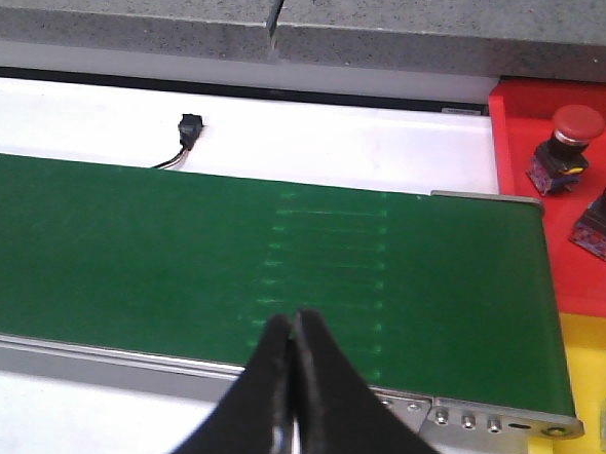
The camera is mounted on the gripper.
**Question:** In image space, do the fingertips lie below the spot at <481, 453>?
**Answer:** no

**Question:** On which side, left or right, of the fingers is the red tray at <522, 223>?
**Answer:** right

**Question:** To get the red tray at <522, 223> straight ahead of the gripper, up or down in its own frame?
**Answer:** down

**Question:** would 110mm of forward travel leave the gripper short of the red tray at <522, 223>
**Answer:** yes

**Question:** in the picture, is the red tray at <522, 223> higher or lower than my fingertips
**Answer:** higher

